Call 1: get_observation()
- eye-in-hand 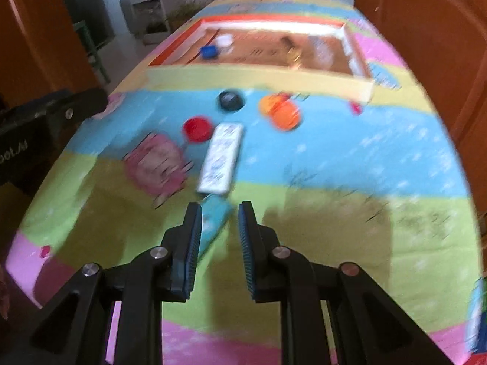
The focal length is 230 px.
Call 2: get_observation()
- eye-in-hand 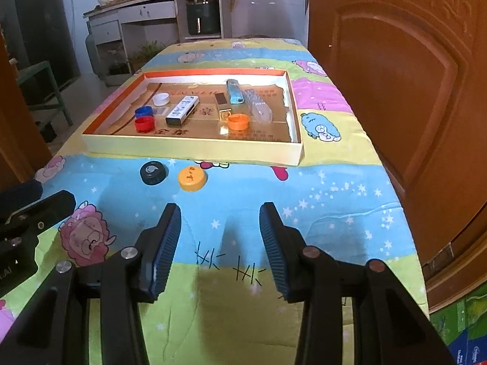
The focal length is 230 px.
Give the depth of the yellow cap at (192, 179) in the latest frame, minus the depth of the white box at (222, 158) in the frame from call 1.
41 millimetres
